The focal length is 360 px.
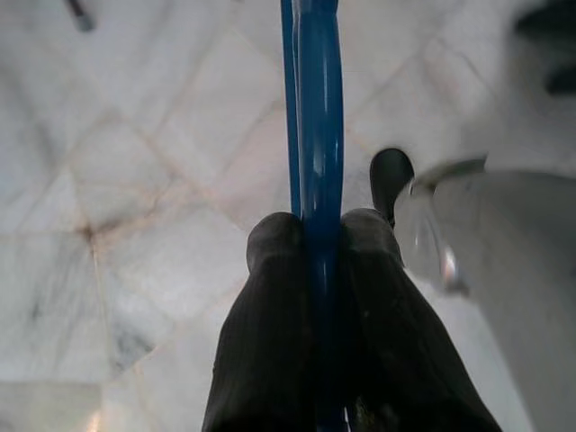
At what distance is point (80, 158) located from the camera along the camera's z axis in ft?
2.14

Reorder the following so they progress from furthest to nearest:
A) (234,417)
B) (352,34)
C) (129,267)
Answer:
(129,267) → (352,34) → (234,417)

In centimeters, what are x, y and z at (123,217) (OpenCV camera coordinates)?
(-29.7, -0.4, 65.6)

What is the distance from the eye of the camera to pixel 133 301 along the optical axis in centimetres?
67.7

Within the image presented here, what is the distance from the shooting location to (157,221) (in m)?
0.65

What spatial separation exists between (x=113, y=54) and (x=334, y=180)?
66.8cm

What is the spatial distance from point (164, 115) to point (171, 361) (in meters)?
0.45

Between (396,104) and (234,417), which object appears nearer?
(234,417)

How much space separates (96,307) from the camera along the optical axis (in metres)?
0.69

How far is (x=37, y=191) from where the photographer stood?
0.68m

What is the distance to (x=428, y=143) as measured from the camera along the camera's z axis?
1.845 ft

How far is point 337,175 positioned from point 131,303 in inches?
27.22

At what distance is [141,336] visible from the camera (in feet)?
2.23

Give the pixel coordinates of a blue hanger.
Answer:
(317, 135)

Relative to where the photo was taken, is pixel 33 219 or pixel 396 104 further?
pixel 33 219

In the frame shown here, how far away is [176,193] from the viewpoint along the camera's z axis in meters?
0.63

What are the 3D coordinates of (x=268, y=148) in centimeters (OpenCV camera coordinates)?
(-3.0, -11.6, 59.6)

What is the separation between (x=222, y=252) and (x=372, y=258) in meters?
0.58
